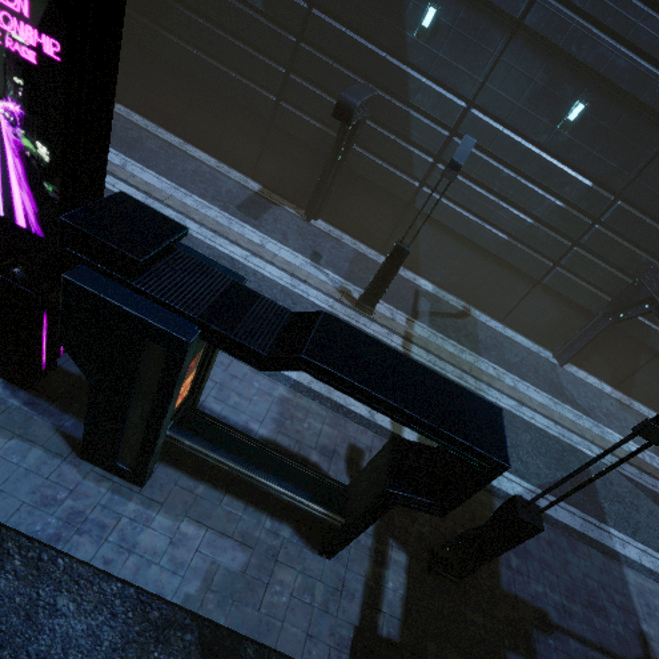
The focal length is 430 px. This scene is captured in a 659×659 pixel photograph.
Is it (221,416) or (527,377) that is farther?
(527,377)

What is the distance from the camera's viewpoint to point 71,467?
6521mm

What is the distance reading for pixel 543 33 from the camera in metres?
13.3

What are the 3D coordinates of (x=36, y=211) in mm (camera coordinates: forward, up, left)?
(5429, 1447, 3645)

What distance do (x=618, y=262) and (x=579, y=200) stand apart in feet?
9.54

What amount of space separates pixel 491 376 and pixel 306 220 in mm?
9095

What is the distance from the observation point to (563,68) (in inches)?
542

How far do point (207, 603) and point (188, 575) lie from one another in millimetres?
486

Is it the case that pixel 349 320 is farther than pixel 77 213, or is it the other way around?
pixel 349 320

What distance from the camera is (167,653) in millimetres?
5778

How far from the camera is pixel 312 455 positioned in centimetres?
874

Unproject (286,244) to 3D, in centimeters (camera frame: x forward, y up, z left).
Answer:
(1503, 288, 148)

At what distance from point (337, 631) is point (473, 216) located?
568 inches

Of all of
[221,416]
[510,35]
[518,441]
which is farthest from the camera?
[510,35]

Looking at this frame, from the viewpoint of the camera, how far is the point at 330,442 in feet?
30.3

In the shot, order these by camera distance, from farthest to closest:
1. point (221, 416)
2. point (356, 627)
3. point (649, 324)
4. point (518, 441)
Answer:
point (649, 324)
point (518, 441)
point (221, 416)
point (356, 627)

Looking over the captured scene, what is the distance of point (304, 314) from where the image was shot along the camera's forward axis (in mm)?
5892

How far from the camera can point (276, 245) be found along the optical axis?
1463 centimetres

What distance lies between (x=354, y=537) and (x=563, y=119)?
14.6m

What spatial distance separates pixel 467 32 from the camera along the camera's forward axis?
1388 cm

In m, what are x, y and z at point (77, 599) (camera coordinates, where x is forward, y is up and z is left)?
(5.73, -3.83, 3.56)

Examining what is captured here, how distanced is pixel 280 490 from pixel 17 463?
395cm

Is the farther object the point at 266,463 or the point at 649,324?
the point at 649,324
